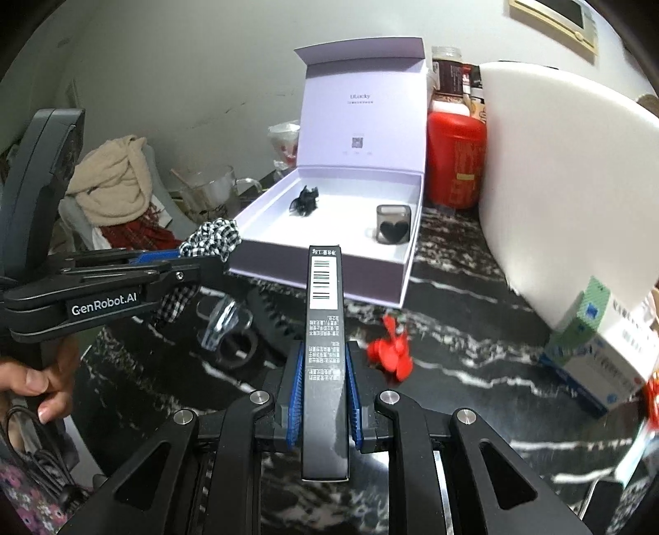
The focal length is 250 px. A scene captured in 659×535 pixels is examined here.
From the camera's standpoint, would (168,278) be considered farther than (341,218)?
No

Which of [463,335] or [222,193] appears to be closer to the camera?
[463,335]

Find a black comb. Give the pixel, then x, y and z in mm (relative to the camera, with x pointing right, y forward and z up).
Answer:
[272, 325], at (-50, 234, -42)

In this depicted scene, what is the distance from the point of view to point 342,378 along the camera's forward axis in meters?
0.096

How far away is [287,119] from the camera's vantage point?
59.8 cm

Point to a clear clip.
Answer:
[225,323]

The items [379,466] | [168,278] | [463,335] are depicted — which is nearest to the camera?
[168,278]

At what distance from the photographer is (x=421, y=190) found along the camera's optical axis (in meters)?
0.308

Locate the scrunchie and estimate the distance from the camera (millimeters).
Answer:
(214, 237), 167 millimeters

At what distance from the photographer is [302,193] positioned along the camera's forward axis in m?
0.408

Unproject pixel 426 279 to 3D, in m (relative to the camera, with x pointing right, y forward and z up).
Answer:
(0.116, 0.274, 0.002)

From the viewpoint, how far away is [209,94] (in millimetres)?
601

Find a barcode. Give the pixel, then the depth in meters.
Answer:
[324,282], 0.127 meters

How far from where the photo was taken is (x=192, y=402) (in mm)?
197

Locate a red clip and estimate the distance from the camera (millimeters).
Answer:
(391, 350), 187 millimeters

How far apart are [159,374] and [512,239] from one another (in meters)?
0.430

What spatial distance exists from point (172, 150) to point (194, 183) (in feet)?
2.513

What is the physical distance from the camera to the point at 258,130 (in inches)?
25.70

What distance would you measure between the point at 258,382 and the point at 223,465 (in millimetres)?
173

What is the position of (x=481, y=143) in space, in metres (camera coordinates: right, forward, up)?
(0.234, 0.285, 0.205)

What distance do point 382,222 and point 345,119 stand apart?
21.7 centimetres

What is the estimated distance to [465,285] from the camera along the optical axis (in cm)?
25.9
